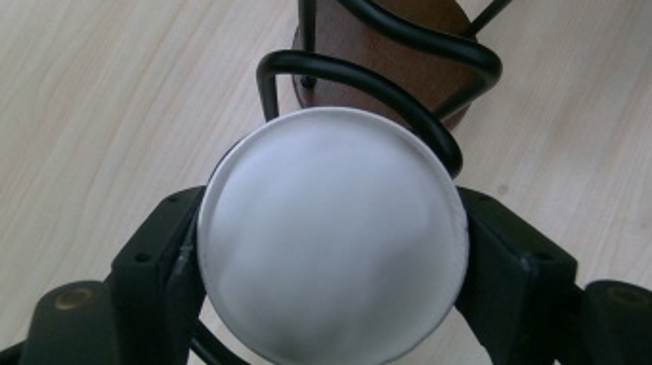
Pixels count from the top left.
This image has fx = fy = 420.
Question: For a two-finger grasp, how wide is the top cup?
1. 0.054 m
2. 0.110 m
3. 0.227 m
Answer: 1

